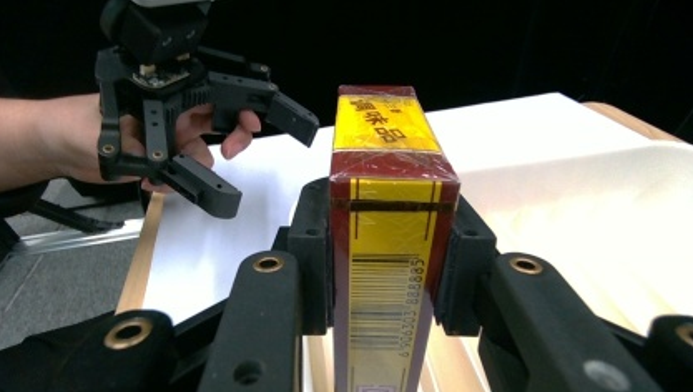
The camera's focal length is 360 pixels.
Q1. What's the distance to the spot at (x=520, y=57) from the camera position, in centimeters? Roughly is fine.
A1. 101 cm or so.

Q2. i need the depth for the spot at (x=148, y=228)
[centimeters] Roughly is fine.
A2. 31 cm.

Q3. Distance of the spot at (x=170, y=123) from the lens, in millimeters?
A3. 229 mm.

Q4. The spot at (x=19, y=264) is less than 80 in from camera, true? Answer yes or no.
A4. yes

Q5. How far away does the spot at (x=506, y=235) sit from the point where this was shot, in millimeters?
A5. 210 mm, roughly.

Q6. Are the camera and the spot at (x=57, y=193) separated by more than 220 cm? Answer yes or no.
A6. no

